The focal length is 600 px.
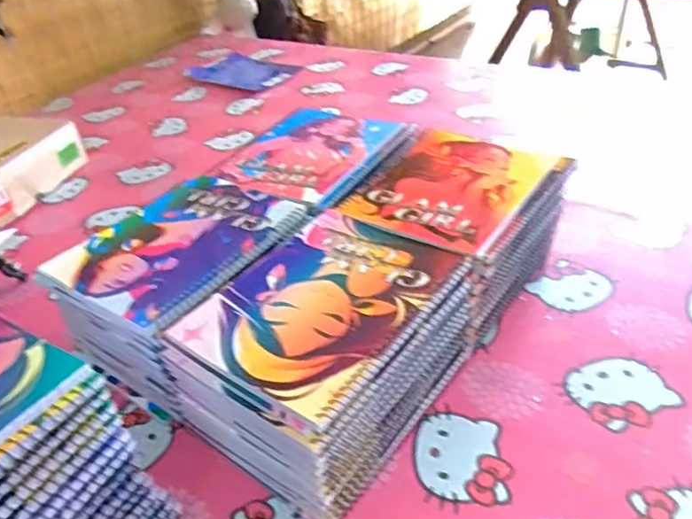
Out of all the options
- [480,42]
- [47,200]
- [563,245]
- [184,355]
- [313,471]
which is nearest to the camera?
[313,471]

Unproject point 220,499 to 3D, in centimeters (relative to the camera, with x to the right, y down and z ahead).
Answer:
(-9.8, 18.6, 46.5)

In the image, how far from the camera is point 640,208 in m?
0.77

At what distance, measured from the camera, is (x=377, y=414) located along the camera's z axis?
42.5 cm

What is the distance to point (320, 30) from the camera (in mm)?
1737

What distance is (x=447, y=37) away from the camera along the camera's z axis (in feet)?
8.68

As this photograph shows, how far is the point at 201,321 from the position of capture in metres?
0.45

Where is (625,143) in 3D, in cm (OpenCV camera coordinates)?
(42.1, -17.5, 91.5)

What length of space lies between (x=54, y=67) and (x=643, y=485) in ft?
4.53

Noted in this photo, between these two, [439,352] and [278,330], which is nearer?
[278,330]

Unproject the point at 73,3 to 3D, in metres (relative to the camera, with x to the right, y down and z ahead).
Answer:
(-0.600, -0.564, 1.288)

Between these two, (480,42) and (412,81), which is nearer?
(412,81)

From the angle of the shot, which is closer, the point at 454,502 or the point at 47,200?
the point at 454,502

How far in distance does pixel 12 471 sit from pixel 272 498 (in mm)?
200

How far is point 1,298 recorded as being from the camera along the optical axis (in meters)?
0.69

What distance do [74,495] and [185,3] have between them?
154.7 cm

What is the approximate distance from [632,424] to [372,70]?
2.955 feet

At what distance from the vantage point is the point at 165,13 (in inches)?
61.74

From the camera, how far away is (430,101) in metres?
1.08

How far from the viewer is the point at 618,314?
59.0 cm

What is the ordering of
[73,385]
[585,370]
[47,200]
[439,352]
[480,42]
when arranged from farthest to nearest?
1. [480,42]
2. [47,200]
3. [585,370]
4. [439,352]
5. [73,385]

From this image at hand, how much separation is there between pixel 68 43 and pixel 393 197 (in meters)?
1.10

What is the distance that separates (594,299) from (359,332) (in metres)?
0.30
